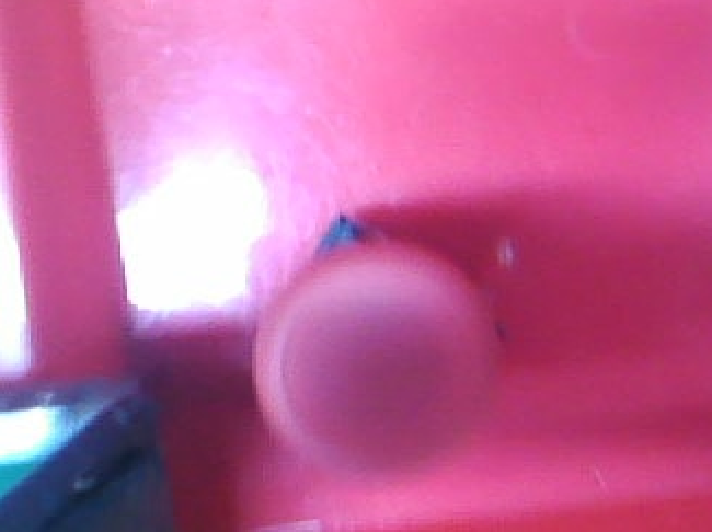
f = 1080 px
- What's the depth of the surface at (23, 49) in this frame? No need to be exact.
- About 22 centimetres.
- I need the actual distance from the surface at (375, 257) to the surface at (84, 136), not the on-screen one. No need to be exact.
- Around 9 centimetres, point to point.
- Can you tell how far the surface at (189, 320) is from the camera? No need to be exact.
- Maybe 24 centimetres.
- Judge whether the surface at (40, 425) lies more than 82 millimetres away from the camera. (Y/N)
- Y.
